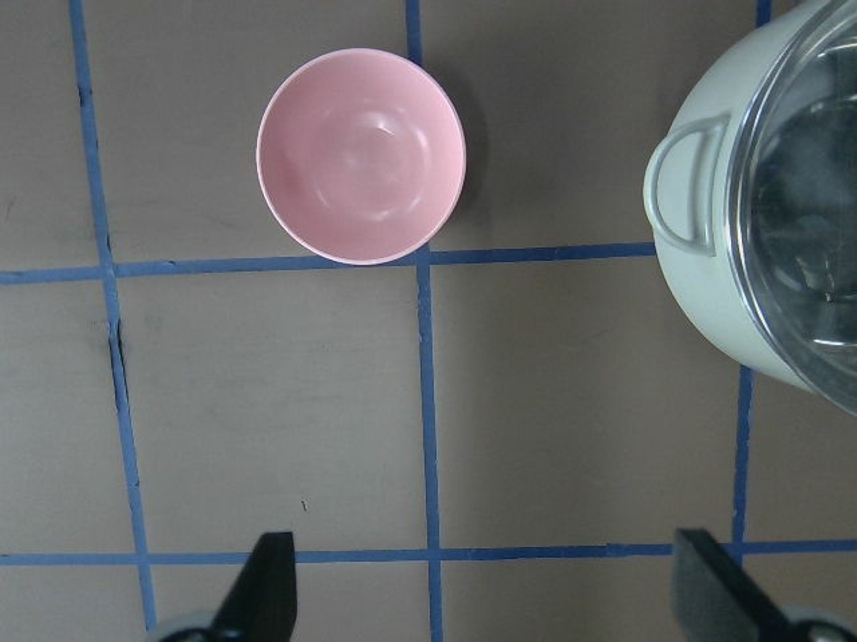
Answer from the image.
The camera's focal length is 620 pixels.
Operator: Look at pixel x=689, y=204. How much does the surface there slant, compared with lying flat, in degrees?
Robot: 79
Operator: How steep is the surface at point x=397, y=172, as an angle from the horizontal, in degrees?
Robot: 5
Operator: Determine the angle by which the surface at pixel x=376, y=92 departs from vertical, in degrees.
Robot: 32
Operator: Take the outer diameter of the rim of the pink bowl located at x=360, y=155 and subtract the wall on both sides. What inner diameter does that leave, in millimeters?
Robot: 125
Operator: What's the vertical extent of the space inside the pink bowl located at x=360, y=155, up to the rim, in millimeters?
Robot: 48
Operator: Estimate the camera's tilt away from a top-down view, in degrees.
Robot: 10
